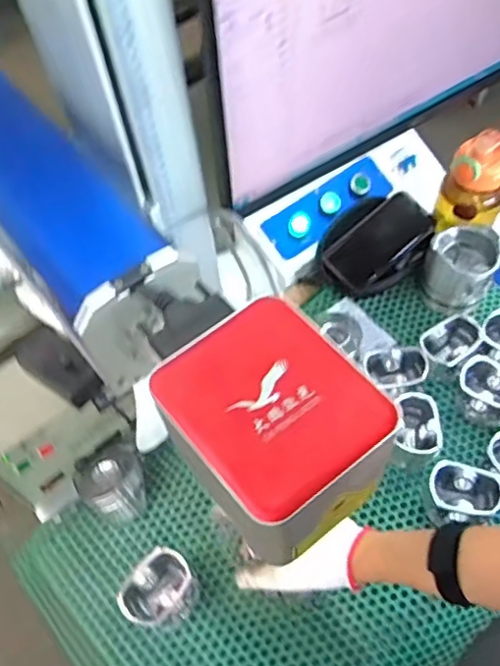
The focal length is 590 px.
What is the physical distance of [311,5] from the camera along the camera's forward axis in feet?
1.641

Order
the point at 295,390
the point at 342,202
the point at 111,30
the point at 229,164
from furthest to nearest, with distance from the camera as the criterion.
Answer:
the point at 342,202, the point at 229,164, the point at 111,30, the point at 295,390

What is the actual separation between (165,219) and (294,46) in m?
0.186

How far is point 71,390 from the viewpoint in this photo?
0.588 metres

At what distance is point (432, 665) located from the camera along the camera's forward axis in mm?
574

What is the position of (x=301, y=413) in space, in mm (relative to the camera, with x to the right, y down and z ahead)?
(28, 45, 323)

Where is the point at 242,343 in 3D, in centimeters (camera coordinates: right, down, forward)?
(-0.4, 0.7, 34.4)

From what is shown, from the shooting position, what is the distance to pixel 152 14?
0.463 m

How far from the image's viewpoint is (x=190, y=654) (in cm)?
57.1

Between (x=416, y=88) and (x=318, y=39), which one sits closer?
(x=318, y=39)

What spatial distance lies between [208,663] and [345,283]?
50.8 cm

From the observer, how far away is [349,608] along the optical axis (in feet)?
1.920

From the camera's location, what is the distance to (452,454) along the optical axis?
2.247 feet

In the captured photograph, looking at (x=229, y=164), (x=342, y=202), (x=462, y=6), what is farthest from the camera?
(x=342, y=202)

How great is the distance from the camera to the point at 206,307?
0.385 m

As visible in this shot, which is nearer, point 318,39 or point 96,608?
point 318,39

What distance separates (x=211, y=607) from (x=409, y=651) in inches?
8.20

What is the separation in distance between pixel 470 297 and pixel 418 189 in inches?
9.98

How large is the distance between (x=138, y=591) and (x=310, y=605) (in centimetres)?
18.1

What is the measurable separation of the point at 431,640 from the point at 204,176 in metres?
0.519

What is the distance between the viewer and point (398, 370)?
73.2cm

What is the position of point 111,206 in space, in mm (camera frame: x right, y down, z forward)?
(-102, -91, 455)

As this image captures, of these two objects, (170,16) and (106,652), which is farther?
(106,652)
